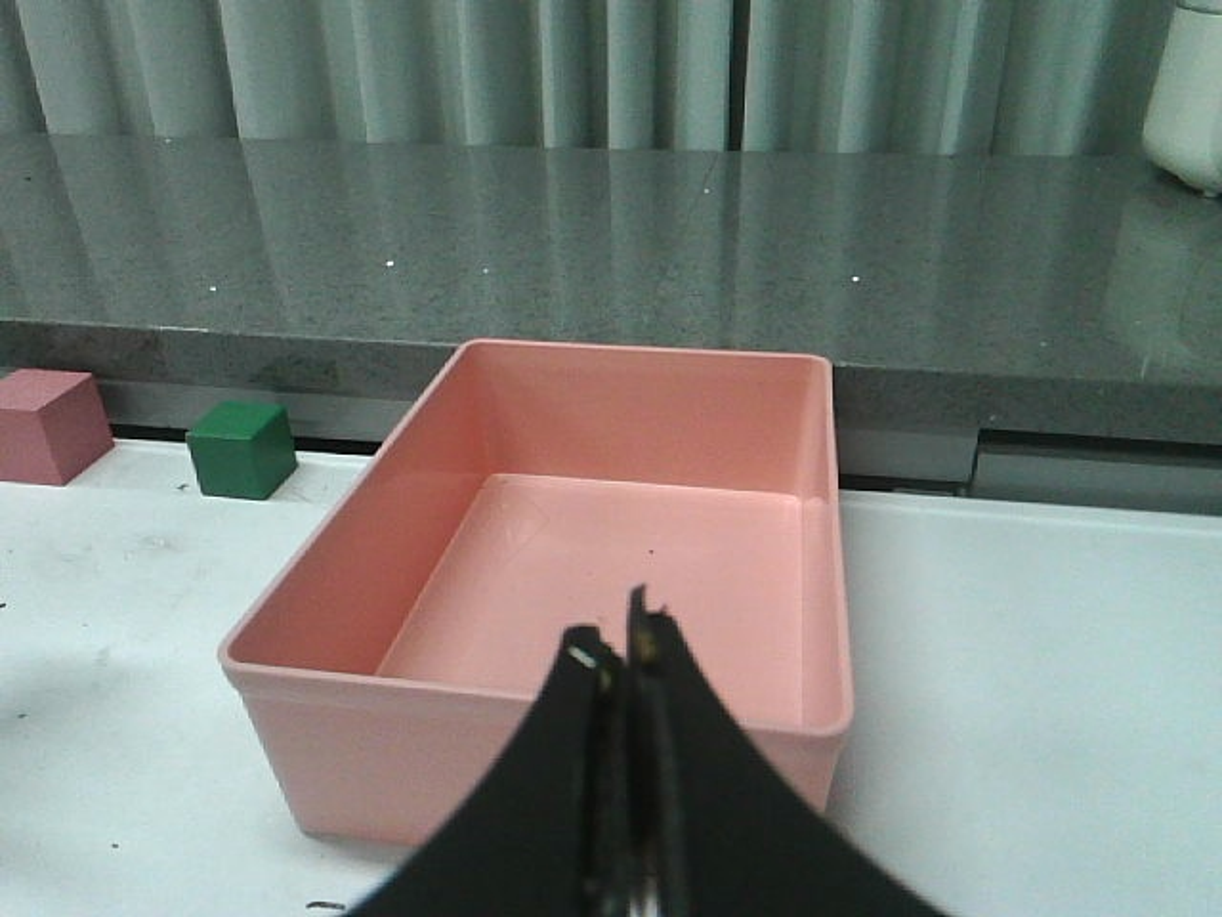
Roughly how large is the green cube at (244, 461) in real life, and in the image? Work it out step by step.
True size ≈ 7.1 cm
Endpoints: (231, 402), (253, 497)
Apparent size = √((253 − 231)² + (497 − 402)²) = 98 px
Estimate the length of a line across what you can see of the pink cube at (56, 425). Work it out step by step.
True size ≈ 8.3 cm
Endpoints: (56, 371), (56, 484)
Apparent size = 484 − 371 = 113 px
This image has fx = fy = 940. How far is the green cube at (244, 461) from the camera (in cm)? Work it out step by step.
Depth = focal length × true size / apparent size = 940 × 7.1 / 98 = 68.1 cm
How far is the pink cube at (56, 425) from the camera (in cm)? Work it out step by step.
Depth = focal length × true size / apparent size = 940 × 8.3 / 113 = 69.0 cm
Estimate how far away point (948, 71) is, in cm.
109.1
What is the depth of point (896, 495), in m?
0.63
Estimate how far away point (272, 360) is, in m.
0.67
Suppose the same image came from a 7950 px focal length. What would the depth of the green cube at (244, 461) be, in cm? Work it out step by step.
Depth = focal length × true size / apparent size = 7950 × 7.1 / 98 = 576.0 cm
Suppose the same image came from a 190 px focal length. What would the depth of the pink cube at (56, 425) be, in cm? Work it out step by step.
Depth = focal length × true size / apparent size = 190 × 8.3 / 113 = 14.0 cm
